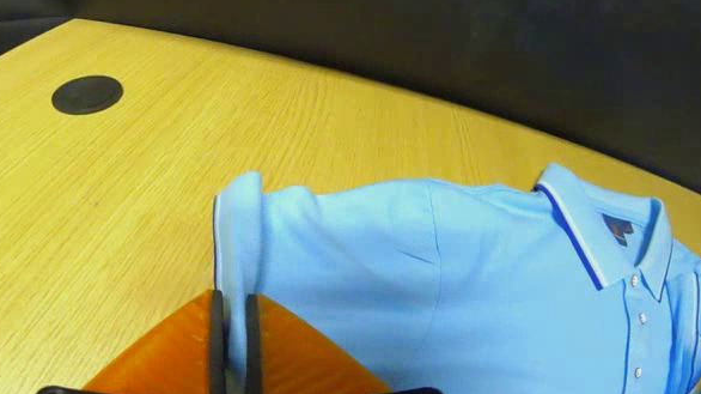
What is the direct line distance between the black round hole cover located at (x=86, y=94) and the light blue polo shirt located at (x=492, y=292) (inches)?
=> 11.1 inches
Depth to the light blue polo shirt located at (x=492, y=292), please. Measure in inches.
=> 7.6 inches
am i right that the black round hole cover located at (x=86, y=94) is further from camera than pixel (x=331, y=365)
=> yep
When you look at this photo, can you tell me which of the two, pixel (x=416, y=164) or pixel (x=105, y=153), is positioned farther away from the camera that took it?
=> pixel (x=416, y=164)
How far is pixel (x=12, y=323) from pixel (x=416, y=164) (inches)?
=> 9.5 inches
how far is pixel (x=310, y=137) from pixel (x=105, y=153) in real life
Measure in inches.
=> 4.8 inches
